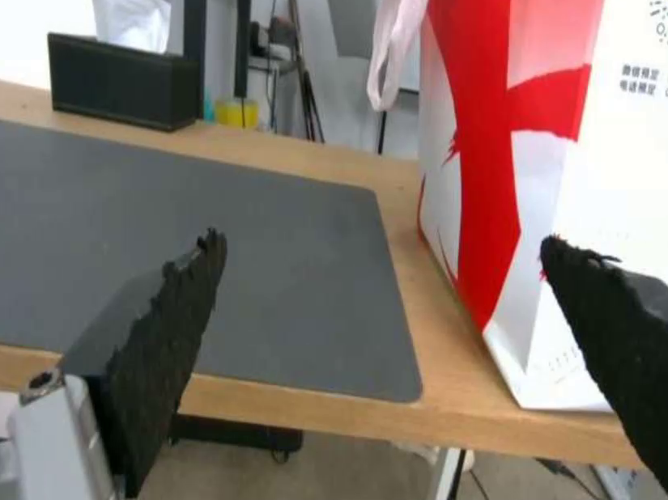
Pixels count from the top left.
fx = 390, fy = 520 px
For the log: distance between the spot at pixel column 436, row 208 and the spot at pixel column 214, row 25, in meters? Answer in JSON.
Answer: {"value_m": 1.078}
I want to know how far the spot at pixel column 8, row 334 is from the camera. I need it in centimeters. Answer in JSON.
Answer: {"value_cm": 26.4}
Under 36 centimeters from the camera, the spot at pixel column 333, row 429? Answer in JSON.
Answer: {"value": true}
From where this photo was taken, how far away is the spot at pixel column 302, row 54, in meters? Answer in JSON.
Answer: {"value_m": 2.872}
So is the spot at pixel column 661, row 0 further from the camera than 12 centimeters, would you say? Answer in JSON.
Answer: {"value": true}
